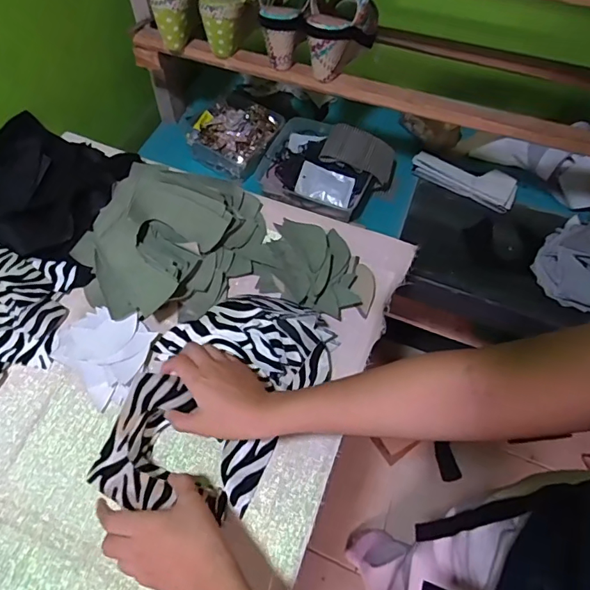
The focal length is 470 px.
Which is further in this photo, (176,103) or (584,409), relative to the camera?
(176,103)

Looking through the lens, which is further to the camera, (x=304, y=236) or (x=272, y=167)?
(x=272, y=167)

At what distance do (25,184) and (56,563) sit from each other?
0.47 metres

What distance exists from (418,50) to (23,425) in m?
0.81

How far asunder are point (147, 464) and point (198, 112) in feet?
2.46

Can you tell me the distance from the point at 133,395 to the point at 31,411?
17.4cm

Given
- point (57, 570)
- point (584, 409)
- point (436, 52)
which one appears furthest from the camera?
point (436, 52)

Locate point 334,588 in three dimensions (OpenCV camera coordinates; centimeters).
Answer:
(8.5, 66.4, 115.5)

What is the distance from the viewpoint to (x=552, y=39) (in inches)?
31.97

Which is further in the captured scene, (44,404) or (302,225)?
(302,225)

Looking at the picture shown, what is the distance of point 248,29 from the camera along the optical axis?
765mm

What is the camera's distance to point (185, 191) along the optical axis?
2.053ft

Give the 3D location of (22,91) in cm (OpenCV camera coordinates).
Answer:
(-41.9, -31.3, 66.1)

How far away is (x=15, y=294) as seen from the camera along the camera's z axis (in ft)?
1.97

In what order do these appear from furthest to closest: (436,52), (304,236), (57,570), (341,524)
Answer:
(341,524), (436,52), (304,236), (57,570)

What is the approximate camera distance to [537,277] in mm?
813

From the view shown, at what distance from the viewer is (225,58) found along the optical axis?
0.71 m

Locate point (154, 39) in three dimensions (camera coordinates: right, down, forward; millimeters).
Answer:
(-239, -435, 735)

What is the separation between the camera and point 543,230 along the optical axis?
0.91 meters

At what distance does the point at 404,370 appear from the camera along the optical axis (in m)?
0.42

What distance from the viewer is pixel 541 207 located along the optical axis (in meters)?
0.90

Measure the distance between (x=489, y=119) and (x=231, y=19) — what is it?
401mm

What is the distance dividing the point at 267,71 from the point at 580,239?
0.59 metres
